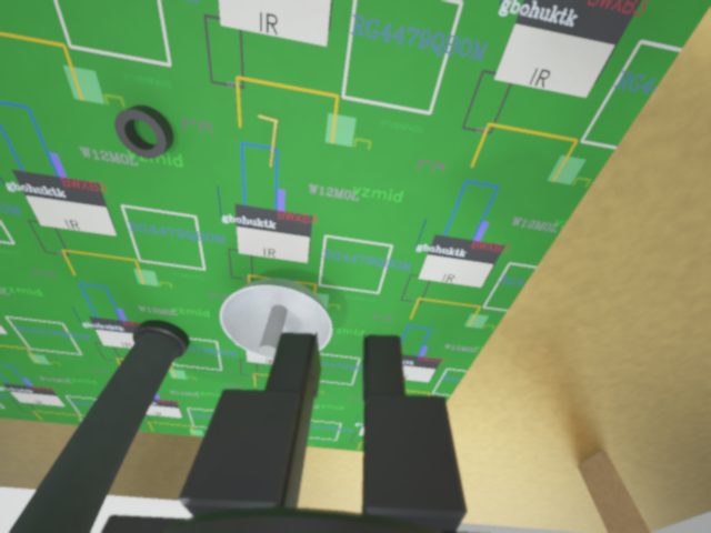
fingertips → the surface at (143, 99) - 37 cm.
lateral correction for the bowl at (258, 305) - 16 cm left.
lateral move to align with the roll of tape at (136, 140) - 25 cm left.
remaining stroke from fingertips to the bowl - 29 cm.
the surface at (521, 223) lateral position vs fingertips - 21 cm right.
the cylinder from gripper fingertips - 37 cm.
the roll of tape distance along gripper axis - 27 cm.
